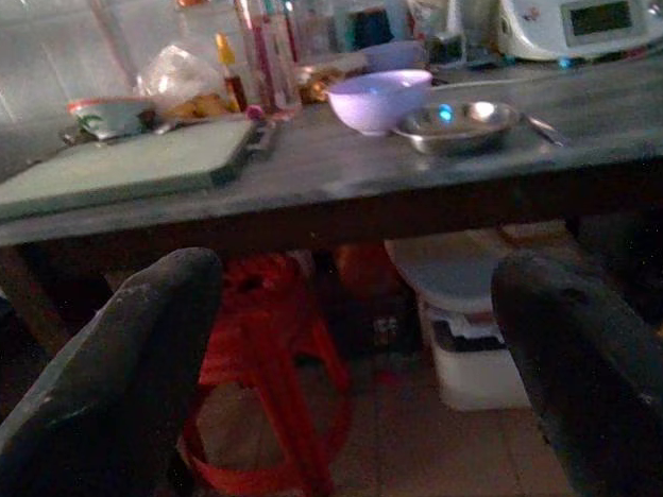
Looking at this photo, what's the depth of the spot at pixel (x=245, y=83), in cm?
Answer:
Approximately 79.2 centimeters
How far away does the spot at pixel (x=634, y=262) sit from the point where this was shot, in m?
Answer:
Approximately 0.844 meters
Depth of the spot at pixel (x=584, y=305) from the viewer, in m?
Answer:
Approximately 0.074 meters
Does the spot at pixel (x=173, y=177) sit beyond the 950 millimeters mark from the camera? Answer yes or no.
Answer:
No
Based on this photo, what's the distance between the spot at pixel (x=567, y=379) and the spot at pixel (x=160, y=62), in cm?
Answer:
Approximately 86.1 centimeters
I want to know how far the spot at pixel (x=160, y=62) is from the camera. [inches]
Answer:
Approximately 30.4 inches
